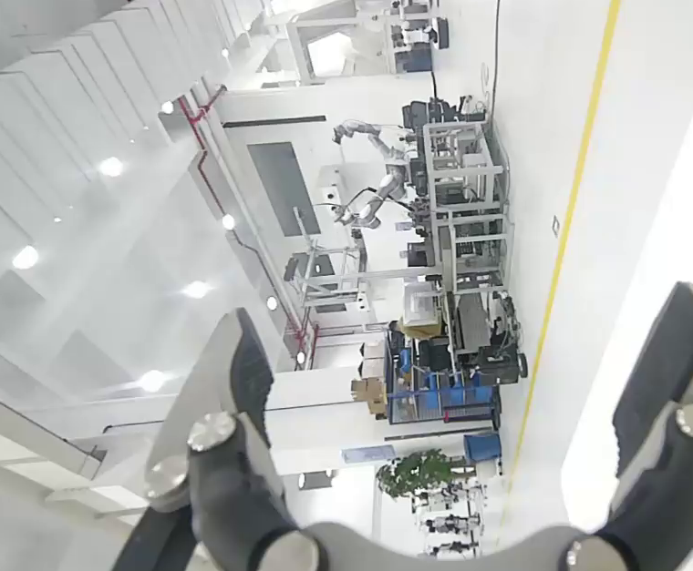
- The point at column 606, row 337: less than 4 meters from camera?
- Yes.
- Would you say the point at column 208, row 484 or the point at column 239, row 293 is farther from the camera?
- The point at column 239, row 293.
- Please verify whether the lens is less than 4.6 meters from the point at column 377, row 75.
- No.
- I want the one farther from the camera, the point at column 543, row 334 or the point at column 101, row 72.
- The point at column 101, row 72.
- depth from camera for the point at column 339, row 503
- Around 7.01 meters.
